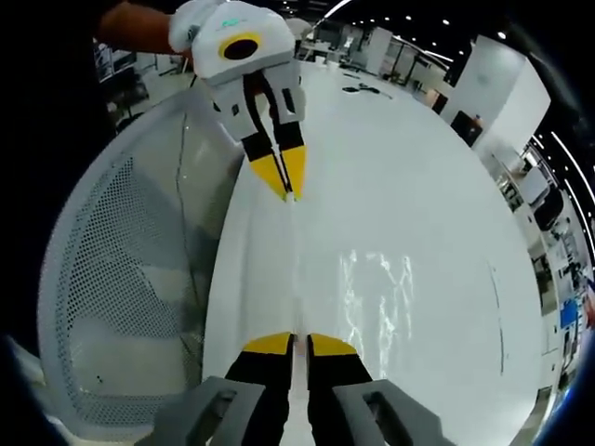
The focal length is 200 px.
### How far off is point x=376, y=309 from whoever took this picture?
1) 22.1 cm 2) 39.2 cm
1

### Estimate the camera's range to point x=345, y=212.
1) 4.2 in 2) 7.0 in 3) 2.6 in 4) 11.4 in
4

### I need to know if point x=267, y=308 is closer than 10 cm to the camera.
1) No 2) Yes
1

